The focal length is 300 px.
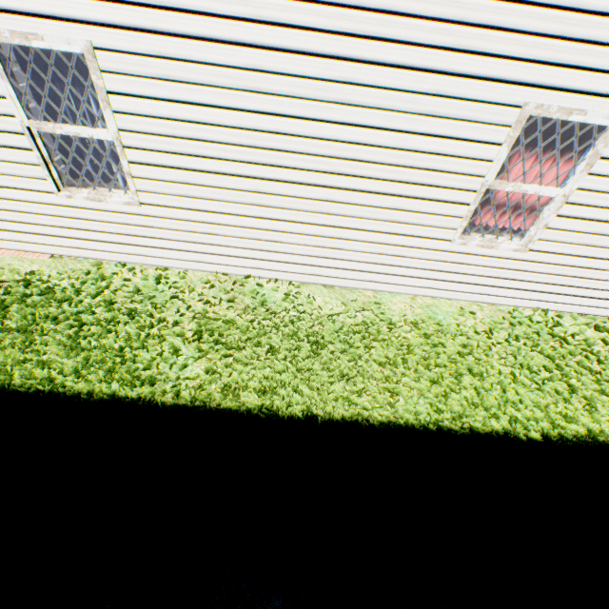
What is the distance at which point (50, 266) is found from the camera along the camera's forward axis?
14.1 ft

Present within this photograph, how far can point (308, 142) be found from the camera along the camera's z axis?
3.20m

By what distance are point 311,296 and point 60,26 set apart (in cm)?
365

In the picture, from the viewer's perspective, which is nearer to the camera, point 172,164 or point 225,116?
point 225,116

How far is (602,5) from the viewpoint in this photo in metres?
2.38

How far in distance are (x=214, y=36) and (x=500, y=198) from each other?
3.62 metres

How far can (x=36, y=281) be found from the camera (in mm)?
3918

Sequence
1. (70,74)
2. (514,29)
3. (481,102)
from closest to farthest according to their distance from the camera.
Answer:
(514,29) → (481,102) → (70,74)

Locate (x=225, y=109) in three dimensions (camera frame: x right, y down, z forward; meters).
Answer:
(-0.79, -1.93, 3.03)

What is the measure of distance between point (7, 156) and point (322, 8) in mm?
3743

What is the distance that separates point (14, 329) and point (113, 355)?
1203 millimetres

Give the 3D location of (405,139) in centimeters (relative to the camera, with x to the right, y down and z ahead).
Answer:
(104, -170, 313)

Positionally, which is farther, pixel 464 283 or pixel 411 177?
pixel 464 283

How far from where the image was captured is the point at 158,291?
4.17m

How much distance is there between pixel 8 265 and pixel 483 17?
608 cm

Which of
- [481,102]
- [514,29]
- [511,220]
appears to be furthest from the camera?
[511,220]

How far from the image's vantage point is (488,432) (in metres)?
3.17

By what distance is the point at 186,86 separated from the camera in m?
2.90

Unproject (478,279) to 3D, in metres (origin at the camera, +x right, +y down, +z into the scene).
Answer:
(2.50, -0.36, 4.38)

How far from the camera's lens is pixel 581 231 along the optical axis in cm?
377

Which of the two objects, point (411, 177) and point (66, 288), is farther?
point (66, 288)

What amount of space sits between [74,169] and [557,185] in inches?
238

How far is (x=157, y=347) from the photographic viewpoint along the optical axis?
10.8 feet
